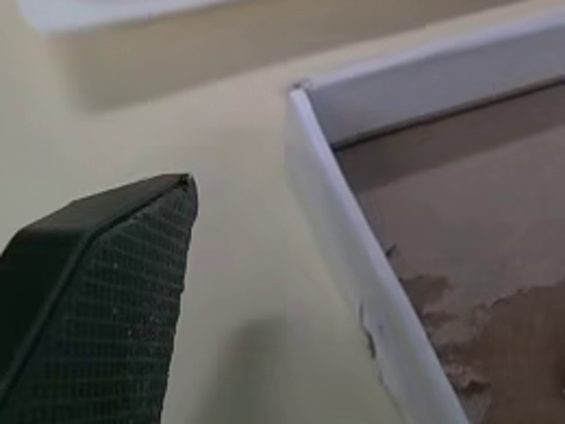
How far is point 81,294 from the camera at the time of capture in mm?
73

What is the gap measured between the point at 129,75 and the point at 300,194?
3.6cm

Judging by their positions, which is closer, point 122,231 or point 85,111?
point 122,231

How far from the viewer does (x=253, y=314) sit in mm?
127

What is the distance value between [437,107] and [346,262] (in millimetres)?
37

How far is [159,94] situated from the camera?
0.471 feet

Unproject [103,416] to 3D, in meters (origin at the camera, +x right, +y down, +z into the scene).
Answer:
(-0.015, 0.017, 0.077)

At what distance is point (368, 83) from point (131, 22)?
0.04 meters

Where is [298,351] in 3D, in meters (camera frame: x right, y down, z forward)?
(0.003, 0.020, 0.125)

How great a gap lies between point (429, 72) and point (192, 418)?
0.06 metres

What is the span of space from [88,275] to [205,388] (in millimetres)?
50

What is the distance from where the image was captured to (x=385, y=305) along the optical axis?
4.49 inches

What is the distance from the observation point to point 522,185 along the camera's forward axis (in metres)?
0.14

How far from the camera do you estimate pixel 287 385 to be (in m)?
0.12

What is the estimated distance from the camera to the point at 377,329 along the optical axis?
4.73 inches

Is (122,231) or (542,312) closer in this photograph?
(122,231)

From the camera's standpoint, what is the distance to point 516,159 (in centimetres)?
14.3

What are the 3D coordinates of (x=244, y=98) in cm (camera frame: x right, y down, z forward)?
(-0.6, -1.9, 14.4)

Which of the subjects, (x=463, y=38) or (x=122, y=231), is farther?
(x=463, y=38)

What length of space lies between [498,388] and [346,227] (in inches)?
1.29

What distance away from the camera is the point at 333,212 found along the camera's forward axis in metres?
0.12
